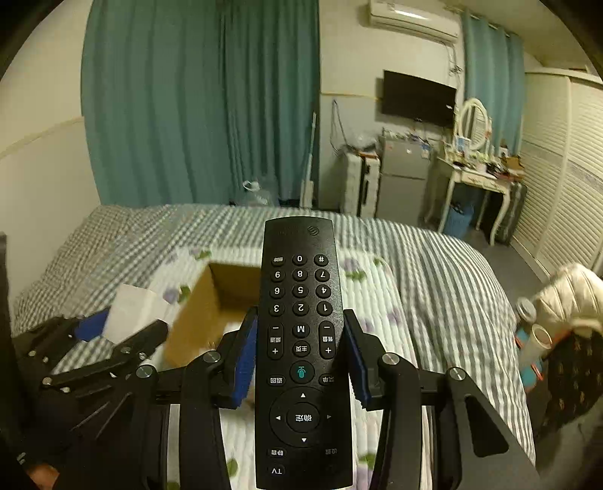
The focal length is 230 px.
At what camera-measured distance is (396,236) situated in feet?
1.970

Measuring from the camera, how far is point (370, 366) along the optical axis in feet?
0.238

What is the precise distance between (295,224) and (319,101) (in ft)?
7.207

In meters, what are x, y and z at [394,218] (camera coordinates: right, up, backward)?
(0.838, 0.313, -1.960)

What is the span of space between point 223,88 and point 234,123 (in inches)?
16.23

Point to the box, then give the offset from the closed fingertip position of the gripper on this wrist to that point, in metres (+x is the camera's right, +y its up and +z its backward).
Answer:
[199, 320], offset (-0.172, -0.077, -0.226)

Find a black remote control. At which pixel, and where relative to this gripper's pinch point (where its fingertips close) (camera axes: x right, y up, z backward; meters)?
(302,339), offset (-0.001, -0.003, 0.028)

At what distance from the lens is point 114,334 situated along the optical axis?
0.416 feet

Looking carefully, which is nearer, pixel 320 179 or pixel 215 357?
pixel 215 357

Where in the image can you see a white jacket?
(569,297)

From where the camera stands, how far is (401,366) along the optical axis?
68 mm

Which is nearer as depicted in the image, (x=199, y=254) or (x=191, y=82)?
(x=199, y=254)

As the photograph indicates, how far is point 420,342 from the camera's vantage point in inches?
13.74

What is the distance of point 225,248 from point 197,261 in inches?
3.07

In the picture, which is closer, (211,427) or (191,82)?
(211,427)

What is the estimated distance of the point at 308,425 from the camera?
0.243ft

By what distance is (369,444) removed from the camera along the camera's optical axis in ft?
0.767

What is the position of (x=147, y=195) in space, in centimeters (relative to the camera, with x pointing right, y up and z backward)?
(-96.3, 36.5, -119.7)

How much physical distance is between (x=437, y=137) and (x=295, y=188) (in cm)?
156.5

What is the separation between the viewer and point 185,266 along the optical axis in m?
0.515
